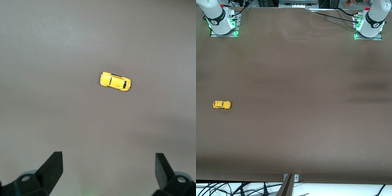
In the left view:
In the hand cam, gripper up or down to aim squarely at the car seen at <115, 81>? up
